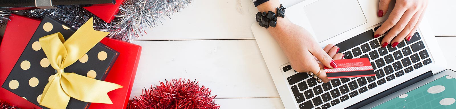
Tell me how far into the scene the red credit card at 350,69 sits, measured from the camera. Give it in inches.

20.9

